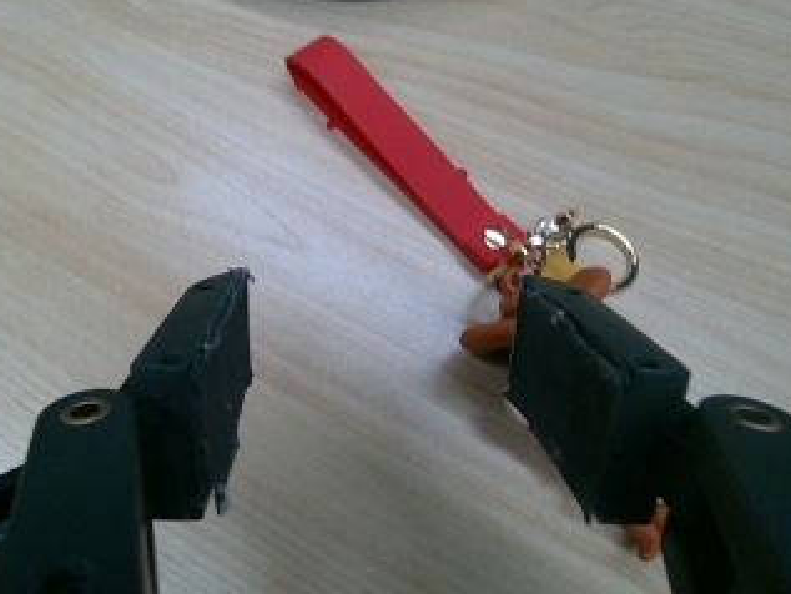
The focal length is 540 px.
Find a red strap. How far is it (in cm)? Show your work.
Position in the image: (335, 81)
Endpoints: (385, 169), (423, 132)
Apparent size = sqrt((423 - 385)**2 + (169 - 132)**2) = 53 px
Physical size ~ 1.8 cm
Distance = focal length * physical size / apparent size = 540 * 1.8 / 53 = 18.3 cm
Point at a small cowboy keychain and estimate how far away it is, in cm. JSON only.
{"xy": [507, 250], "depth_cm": 16.1}
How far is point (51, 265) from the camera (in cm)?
16.5
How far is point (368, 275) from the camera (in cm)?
16.5
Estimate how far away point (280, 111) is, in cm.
19.0
